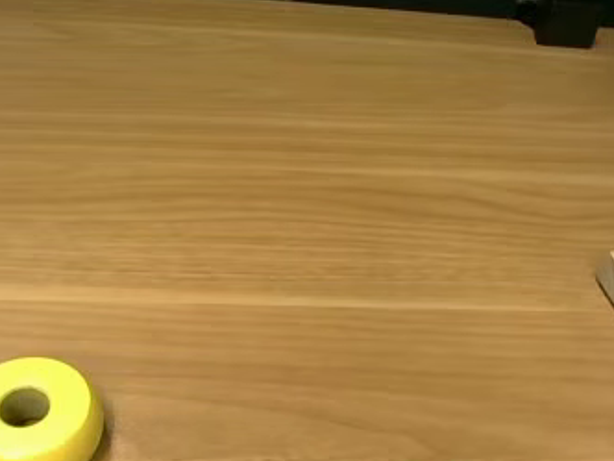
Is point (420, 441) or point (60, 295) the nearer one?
point (420, 441)

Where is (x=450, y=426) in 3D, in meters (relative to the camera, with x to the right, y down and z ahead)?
(0.054, 0.074, 0.269)

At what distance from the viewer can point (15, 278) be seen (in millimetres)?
303

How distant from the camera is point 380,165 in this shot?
0.413 meters

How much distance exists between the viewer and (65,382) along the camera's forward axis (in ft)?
0.774

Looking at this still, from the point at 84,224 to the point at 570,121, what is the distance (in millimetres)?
320

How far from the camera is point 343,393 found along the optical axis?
275 mm

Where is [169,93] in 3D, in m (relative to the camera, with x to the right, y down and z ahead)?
(-0.085, -0.083, 0.450)

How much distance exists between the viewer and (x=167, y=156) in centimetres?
39.4

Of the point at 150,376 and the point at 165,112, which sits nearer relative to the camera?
the point at 150,376

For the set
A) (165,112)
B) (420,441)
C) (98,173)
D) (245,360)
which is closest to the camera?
(420,441)

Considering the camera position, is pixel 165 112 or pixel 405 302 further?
pixel 165 112

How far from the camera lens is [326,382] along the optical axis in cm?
27.9

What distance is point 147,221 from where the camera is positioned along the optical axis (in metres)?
0.346

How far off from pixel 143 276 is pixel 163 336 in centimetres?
3.8

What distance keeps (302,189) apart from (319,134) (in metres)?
0.061

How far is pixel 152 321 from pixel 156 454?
66mm

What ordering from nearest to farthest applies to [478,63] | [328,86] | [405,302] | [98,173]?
[405,302]
[98,173]
[328,86]
[478,63]

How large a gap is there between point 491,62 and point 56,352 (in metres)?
0.397

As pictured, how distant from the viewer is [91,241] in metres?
0.329

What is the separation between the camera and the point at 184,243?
33.6 centimetres

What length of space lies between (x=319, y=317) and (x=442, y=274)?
7.0 centimetres

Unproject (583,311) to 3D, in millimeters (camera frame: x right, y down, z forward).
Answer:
(126, 38, 334)
